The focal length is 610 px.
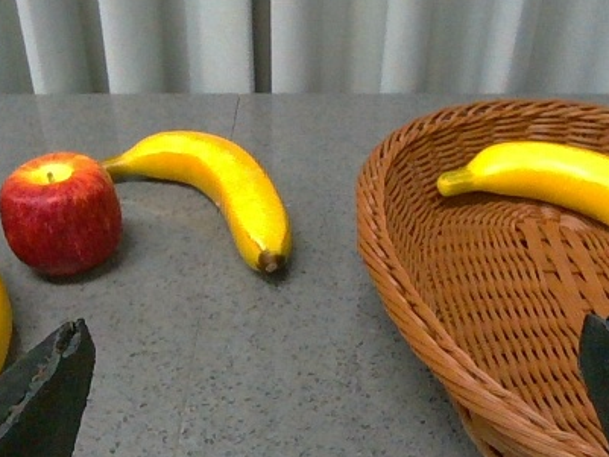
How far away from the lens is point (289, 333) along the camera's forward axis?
1.065 feet

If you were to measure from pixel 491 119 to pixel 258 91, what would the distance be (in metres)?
0.304

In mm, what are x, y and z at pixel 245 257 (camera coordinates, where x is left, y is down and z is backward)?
(35, 17, -360)

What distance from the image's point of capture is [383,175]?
0.344 meters

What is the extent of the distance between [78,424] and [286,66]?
1.897ft

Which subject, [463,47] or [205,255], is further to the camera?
[463,47]

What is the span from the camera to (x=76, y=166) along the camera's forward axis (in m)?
0.349

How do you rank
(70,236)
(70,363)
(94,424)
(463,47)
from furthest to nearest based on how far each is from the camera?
(463,47)
(70,236)
(94,424)
(70,363)

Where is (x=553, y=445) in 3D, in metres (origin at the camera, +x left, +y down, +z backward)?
(-0.075, 0.066, -0.190)

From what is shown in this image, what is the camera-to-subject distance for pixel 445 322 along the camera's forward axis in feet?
1.045

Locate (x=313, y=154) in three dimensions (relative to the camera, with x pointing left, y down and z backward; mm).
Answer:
(-7, -63, -512)

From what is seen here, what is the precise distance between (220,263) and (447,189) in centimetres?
15.6

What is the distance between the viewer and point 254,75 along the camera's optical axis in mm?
653

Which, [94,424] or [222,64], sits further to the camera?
[222,64]

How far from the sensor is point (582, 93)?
0.676 metres

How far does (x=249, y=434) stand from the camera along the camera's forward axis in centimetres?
26.9

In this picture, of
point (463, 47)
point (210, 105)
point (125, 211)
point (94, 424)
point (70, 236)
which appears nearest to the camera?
point (94, 424)

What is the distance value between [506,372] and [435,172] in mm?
160

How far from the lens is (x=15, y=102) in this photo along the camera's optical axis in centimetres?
59.9

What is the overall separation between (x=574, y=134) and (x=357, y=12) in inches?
11.18

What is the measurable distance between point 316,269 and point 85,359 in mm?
279

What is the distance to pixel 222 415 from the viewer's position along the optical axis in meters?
0.278
